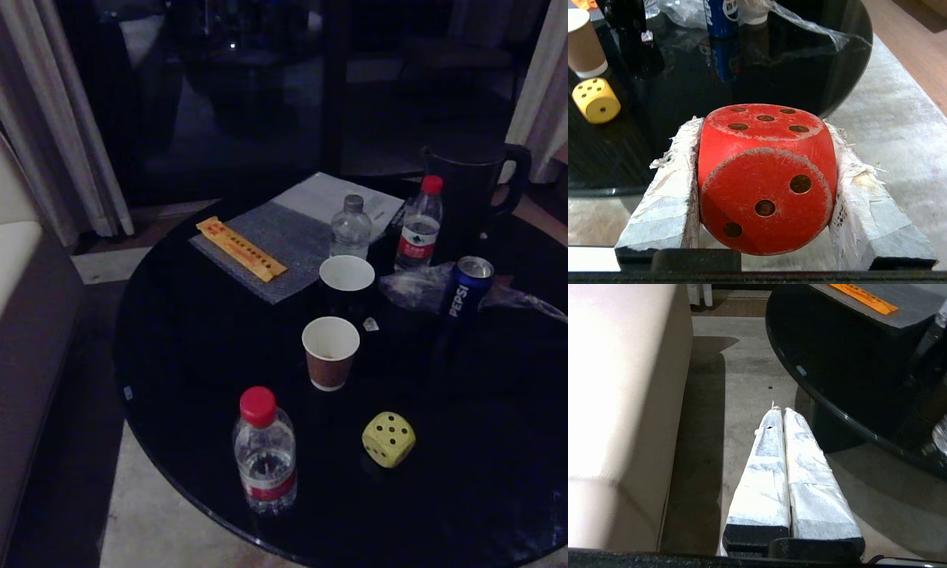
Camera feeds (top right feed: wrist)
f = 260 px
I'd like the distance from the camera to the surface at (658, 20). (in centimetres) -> Approximately 56.1 cm
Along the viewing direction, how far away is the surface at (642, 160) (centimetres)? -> Approximately 33.6 cm
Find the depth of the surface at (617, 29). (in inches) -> Approximately 19.7 in
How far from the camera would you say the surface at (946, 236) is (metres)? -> Approximately 0.699 m
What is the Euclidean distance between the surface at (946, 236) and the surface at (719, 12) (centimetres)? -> Approximately 78.2 cm
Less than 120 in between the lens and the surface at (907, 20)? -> Yes
